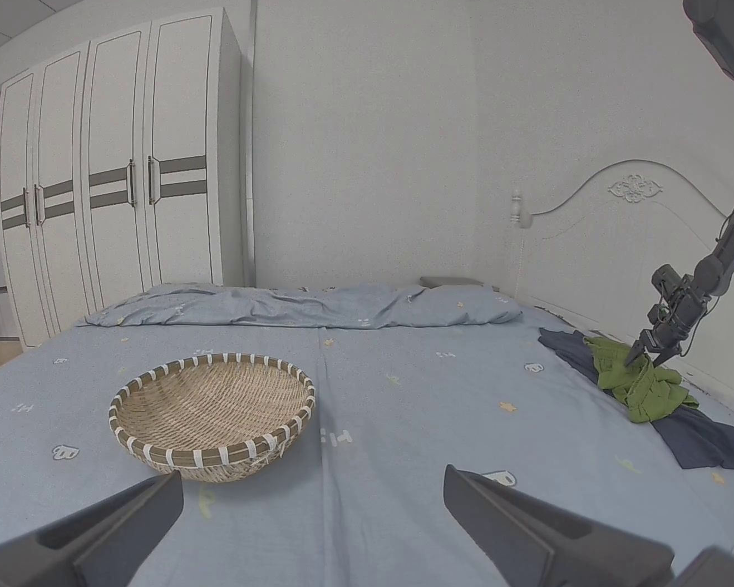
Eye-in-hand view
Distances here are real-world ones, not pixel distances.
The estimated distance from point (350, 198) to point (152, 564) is 193.5 centimetres.
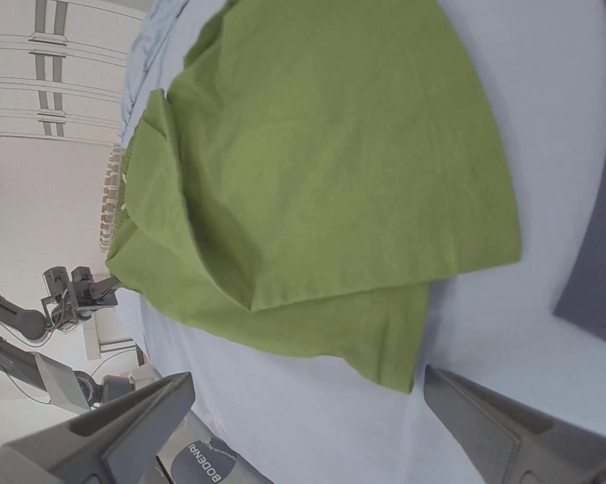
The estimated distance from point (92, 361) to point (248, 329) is 357.0 centimetres.
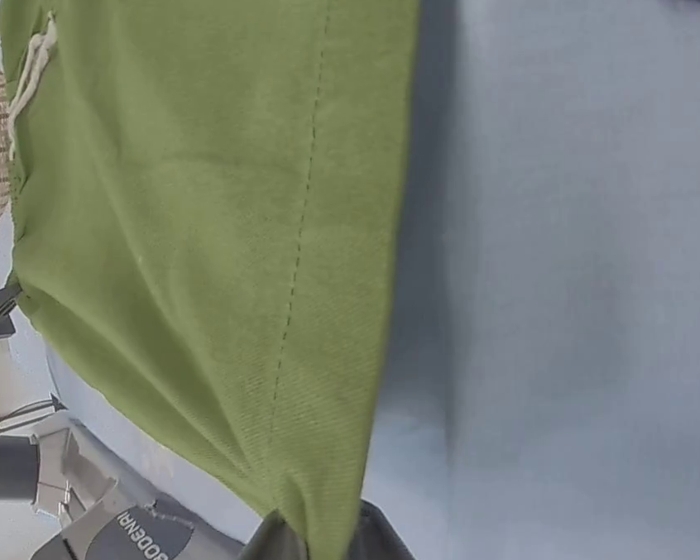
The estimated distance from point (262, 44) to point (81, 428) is 45.4 centimetres.
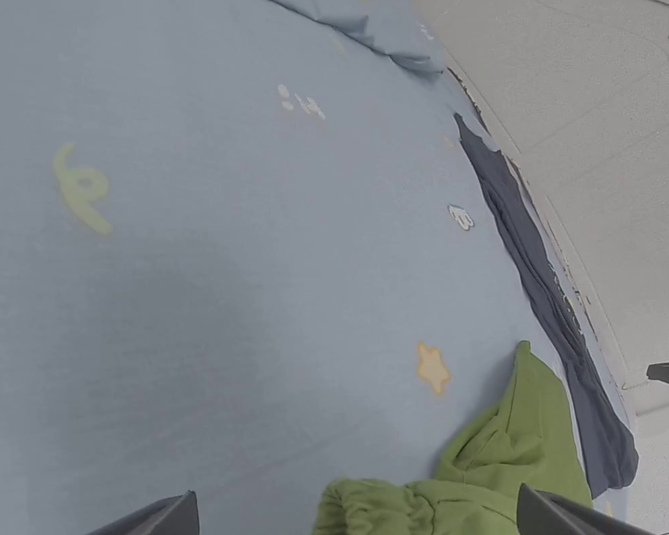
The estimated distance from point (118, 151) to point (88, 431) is 13.0 centimetres.
